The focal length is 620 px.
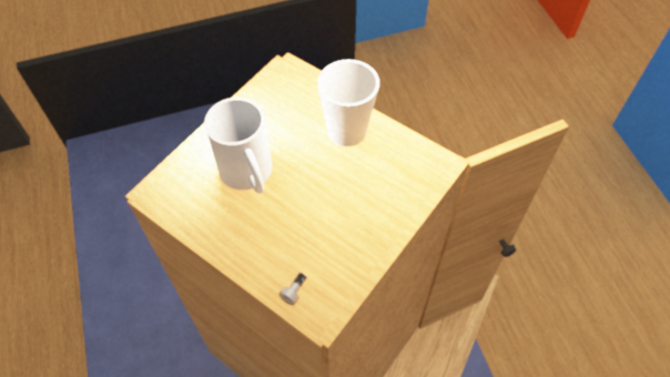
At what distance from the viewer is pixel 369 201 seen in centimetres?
78.5

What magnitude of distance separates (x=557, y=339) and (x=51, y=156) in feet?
6.532

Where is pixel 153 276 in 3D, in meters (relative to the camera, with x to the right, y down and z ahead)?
(-0.415, 0.202, 1.407)

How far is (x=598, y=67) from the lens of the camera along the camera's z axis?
2.668 m

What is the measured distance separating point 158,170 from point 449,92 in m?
1.962

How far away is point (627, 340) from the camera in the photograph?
6.675 feet

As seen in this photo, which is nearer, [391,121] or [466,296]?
[391,121]

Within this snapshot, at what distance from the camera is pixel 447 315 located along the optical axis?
134.6cm

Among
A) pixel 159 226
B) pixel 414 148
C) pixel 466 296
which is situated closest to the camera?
pixel 159 226

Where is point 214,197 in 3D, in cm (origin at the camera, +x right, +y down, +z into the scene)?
(-15.5, 1.2, 78.8)

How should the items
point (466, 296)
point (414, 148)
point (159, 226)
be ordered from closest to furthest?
point (159, 226) < point (414, 148) < point (466, 296)

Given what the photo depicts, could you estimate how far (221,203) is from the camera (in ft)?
2.572

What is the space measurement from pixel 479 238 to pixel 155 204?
545mm

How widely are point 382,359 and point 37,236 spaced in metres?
1.629

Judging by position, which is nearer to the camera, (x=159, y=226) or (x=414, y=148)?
(x=159, y=226)

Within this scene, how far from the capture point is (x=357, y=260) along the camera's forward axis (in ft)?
2.433

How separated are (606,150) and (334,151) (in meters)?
1.927

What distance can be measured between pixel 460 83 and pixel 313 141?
1.913 m

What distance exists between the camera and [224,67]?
62.23 inches

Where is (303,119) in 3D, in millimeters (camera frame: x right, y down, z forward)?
(-44, -97, 856)

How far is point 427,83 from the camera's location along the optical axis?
2.624 metres

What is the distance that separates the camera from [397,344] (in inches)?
47.17
